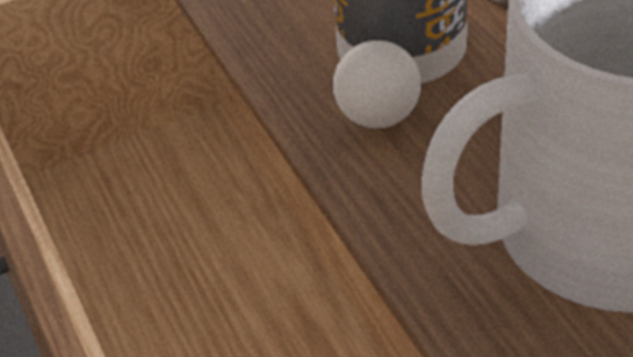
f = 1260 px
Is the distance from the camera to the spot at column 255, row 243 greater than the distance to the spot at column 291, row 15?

Yes.

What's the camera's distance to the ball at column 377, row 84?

49.1 centimeters.

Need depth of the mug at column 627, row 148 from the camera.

38.9 centimeters.

